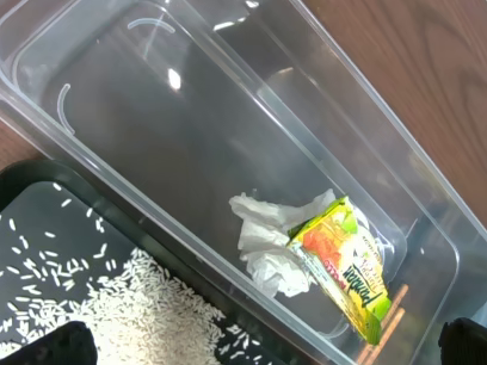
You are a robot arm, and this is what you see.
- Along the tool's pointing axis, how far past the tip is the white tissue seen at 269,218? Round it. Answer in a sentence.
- Along the gripper's pointing direction, the white tissue seen at 269,218 lies ahead of the fingertips by 17 centimeters.
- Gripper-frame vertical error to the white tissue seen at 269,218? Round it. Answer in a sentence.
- For the arm to point straight at the white tissue seen at 269,218, its up/down shift in the gripper's own frame is 6 centimeters down.
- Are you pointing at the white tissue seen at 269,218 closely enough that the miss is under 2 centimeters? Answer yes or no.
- No
